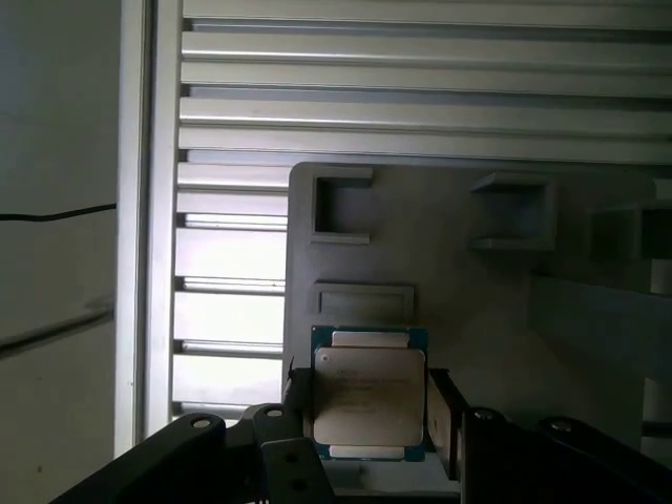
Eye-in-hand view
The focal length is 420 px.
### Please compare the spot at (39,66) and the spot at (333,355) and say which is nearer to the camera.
The spot at (333,355)

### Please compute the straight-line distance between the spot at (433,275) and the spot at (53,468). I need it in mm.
Roughly 1342 mm

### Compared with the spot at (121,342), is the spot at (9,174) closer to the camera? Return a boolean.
False

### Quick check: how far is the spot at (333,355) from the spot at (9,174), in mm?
Roughly 1307 mm

